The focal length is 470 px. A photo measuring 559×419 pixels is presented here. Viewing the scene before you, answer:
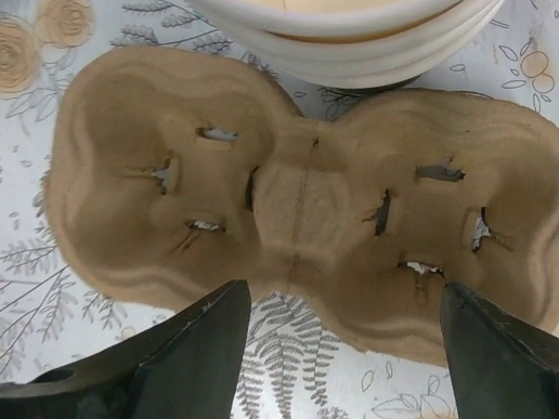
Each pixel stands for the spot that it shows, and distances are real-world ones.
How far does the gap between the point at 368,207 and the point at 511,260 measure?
64 millimetres

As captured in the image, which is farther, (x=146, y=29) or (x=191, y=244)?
(x=146, y=29)

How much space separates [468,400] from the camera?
0.108 metres

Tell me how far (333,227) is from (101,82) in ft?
0.364

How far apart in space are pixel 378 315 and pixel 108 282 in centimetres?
11.5

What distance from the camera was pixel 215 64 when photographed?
0.188 meters

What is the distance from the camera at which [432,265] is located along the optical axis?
8.44 inches

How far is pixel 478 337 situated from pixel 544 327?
3.48 inches

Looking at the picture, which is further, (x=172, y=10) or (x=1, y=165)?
(x=1, y=165)

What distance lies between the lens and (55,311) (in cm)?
28.0

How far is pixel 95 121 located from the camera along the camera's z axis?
21.0 cm

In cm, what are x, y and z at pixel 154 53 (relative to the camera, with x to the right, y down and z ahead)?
(-4.8, -6.1, 19.4)

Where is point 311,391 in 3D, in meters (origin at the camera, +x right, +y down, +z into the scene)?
(0.018, 0.098, 0.248)

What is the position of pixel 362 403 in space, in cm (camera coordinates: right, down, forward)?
(4.4, 10.4, 24.2)

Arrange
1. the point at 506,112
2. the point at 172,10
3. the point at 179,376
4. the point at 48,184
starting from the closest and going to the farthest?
1. the point at 179,376
2. the point at 506,112
3. the point at 48,184
4. the point at 172,10

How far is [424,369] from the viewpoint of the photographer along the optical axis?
0.763 ft

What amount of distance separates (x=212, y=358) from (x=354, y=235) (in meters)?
0.100

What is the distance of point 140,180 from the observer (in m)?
0.231

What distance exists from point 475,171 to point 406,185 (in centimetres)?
3.2

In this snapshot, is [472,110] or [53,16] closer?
[472,110]

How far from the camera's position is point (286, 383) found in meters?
0.251

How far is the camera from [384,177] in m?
0.209

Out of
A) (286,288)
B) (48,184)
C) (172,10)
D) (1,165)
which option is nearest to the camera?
(286,288)
